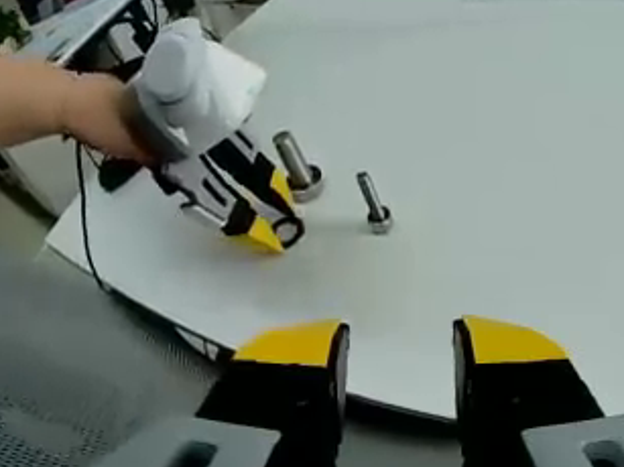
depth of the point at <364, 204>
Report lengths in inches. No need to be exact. 15 in
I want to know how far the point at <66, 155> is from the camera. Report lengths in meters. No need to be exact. 2.01 m
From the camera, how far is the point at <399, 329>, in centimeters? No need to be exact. 29 cm
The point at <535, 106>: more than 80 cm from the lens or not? No
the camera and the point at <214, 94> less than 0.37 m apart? Yes
